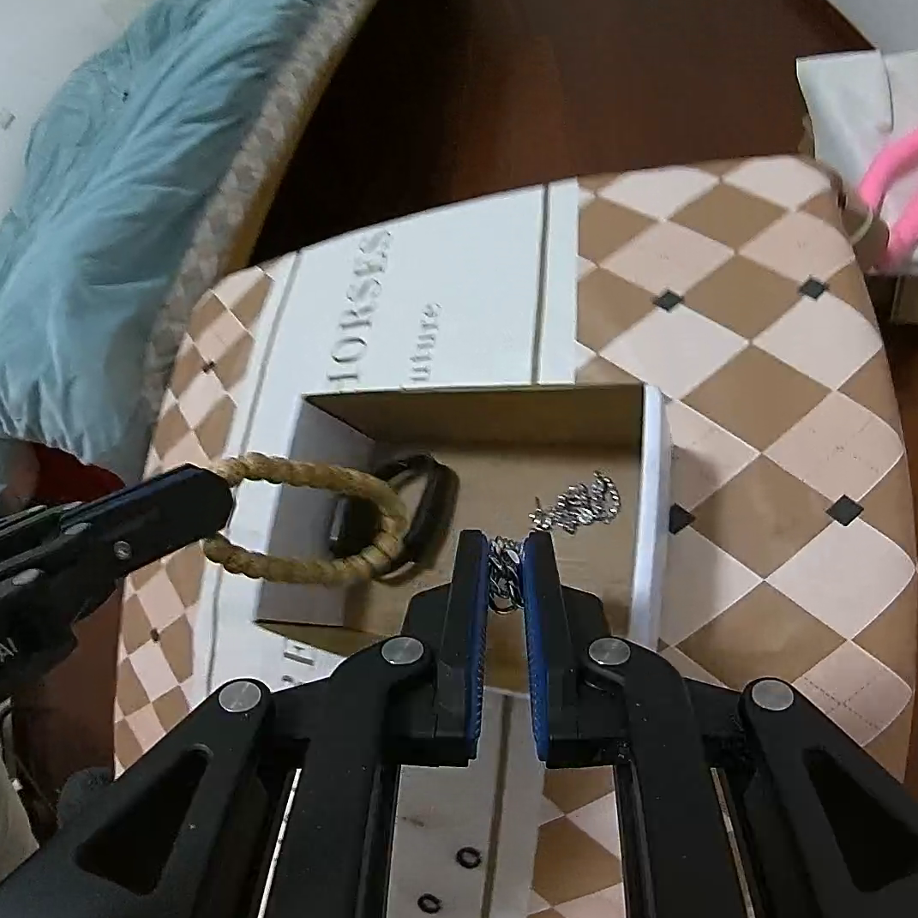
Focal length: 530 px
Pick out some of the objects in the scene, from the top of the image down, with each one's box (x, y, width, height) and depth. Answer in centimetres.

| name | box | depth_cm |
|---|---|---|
| open cardboard box | [255, 384, 414, 308] | 27.7 |
| black strap | [329, 453, 130, 126] | 27.1 |

